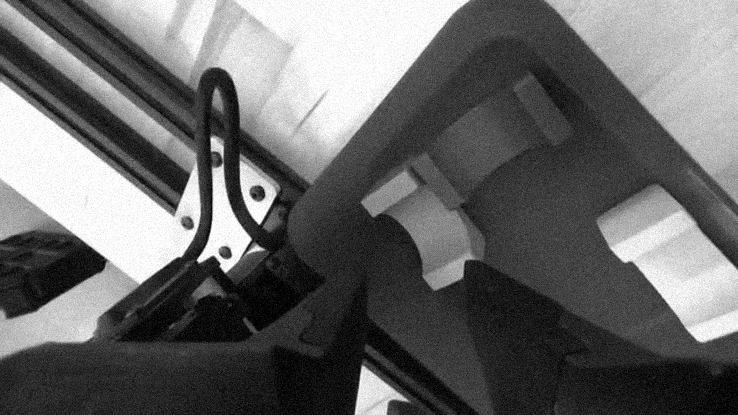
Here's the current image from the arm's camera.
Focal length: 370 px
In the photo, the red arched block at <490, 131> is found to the right of the gripper.
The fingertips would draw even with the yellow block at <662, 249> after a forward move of 4.6 centimeters.
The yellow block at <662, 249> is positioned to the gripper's right.
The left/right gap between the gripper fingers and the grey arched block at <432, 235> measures 1.9 centimeters right.
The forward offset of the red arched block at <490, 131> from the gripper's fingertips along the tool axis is 6.1 centimeters.
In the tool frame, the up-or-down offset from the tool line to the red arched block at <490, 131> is 3.3 centimeters up.
